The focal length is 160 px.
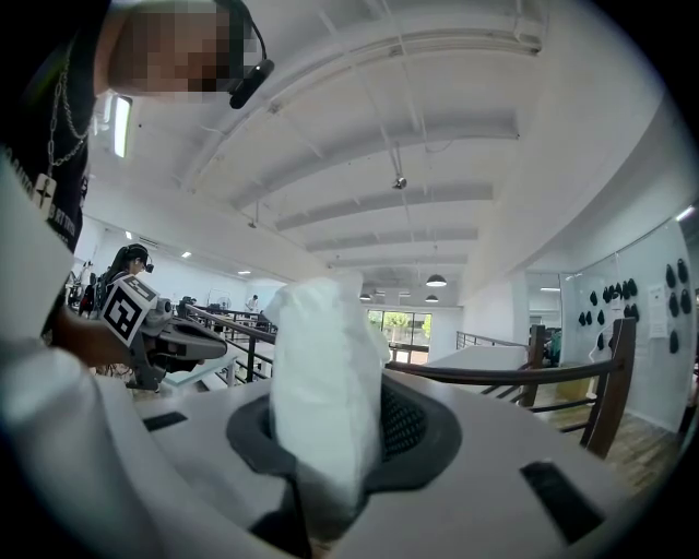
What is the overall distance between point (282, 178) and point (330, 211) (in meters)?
1.413

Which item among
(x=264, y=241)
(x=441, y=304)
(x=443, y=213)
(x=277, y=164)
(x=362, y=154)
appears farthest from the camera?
(x=441, y=304)

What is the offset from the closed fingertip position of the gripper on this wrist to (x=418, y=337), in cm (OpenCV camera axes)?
(296.6, 224.7, 637.8)

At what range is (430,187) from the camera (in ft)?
8.837

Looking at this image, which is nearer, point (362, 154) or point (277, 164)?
point (362, 154)

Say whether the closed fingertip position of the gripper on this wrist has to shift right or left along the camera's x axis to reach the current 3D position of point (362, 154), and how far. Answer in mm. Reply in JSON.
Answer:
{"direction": "right", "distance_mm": 197}

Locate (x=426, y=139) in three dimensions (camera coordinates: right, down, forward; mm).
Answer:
(972, -1806, 1563)

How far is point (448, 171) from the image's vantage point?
7.411 feet

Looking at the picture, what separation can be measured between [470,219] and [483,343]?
10.419 ft

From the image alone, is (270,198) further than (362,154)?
Yes

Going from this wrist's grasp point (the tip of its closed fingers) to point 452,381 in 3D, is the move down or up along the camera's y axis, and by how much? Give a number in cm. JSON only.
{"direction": "down", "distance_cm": 44.8}

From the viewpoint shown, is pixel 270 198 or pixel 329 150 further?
pixel 270 198

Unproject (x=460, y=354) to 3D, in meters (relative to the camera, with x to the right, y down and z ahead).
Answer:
(1.440, 0.914, 1.801)

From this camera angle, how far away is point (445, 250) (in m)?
4.766

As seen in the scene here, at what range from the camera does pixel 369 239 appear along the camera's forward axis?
4883 millimetres

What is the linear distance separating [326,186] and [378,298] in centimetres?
503.8

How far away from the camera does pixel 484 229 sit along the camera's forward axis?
10.339 ft

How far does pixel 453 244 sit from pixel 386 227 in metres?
2.078

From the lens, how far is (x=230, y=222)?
377.9cm

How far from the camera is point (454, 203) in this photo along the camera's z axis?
9.560 feet

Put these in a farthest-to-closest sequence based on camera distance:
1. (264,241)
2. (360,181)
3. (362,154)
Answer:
(264,241) → (360,181) → (362,154)

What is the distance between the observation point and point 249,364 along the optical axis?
135.6 cm

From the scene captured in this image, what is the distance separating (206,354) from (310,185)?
354.2 cm

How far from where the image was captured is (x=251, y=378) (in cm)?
135.0

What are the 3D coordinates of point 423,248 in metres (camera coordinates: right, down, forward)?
(2.318, -1.094, 4.827)

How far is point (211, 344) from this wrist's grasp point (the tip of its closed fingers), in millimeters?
252

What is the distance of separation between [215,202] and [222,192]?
366 mm
